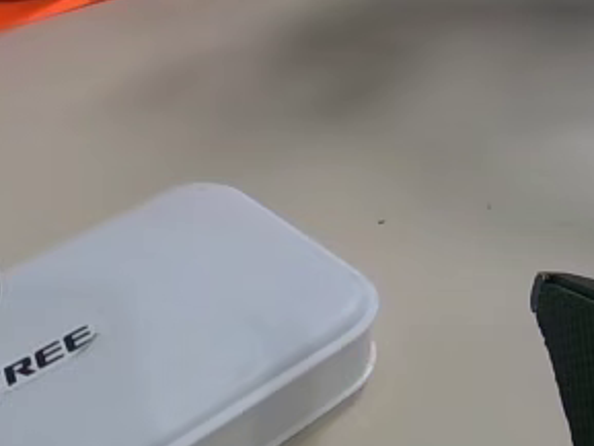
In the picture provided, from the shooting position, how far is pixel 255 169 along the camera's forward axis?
278 mm

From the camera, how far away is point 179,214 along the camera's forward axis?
211 mm

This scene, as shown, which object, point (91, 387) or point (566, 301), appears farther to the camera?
point (91, 387)

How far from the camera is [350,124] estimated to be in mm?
300

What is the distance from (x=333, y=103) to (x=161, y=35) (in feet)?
0.397

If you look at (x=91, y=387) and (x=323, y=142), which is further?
(x=323, y=142)

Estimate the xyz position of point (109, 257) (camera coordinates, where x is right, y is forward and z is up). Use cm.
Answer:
(-4.6, 19.6, -0.9)

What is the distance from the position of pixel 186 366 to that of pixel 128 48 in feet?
0.827

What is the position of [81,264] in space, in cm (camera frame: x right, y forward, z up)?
(-5.3, 19.4, -1.0)

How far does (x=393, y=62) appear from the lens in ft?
1.112

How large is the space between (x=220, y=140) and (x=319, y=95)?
4.7 centimetres

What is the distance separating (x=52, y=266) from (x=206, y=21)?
0.236m

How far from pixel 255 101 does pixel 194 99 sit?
0.087 feet

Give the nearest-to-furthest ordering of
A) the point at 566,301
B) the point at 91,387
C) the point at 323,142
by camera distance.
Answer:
the point at 566,301 → the point at 91,387 → the point at 323,142

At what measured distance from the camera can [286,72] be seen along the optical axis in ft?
1.114

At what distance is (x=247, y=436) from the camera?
0.551 feet

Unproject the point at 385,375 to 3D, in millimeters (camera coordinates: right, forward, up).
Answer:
(21, 200, -37)

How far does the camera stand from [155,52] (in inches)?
14.79

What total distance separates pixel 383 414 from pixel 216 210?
2.61 inches

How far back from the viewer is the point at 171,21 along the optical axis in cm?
40.6

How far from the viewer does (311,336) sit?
6.83 inches

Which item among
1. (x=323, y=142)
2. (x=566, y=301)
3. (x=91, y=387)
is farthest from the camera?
(x=323, y=142)
